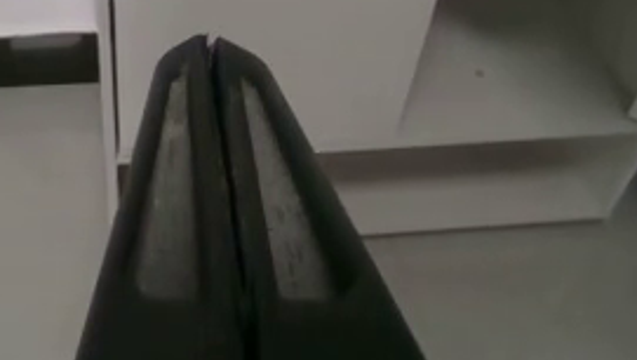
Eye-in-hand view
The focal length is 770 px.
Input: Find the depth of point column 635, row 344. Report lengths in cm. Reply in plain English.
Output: Maybe 80.4 cm.
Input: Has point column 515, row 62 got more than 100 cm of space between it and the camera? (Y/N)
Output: N
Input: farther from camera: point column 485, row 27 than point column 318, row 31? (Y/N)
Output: Y
